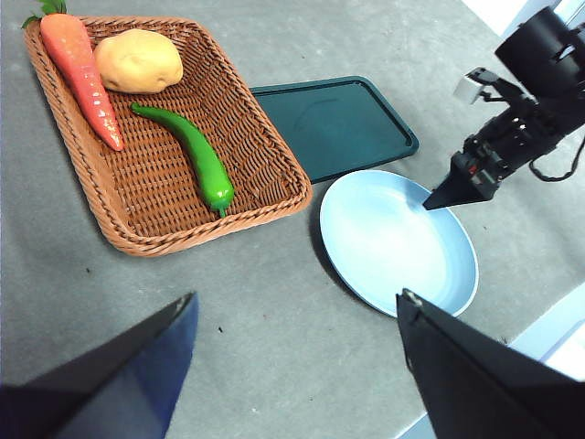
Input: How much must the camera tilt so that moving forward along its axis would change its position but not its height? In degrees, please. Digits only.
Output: 50
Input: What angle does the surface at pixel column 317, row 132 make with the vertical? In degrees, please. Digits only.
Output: 89
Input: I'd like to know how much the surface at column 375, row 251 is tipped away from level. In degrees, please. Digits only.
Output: 1
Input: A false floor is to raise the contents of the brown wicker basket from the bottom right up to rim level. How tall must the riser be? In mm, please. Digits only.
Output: 53
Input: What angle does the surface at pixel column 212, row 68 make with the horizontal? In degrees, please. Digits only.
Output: 68
